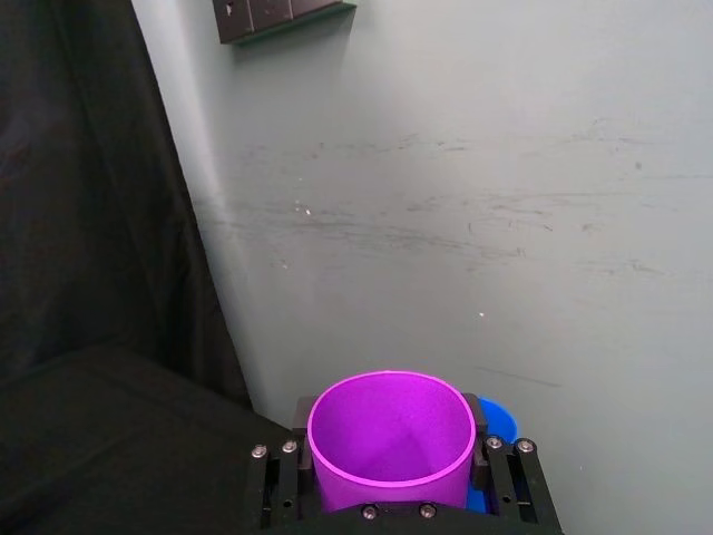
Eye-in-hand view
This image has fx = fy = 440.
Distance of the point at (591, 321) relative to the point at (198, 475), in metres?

Approx. 0.489 m.

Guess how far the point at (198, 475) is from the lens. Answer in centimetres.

Approx. 44.7 cm.

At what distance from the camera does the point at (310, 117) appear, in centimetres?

Approx. 71.5 cm.

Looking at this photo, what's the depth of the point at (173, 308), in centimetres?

Approx. 87.1 cm.

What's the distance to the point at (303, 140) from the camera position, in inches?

Approx. 29.1 in.

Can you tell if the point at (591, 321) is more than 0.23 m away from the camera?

Yes.

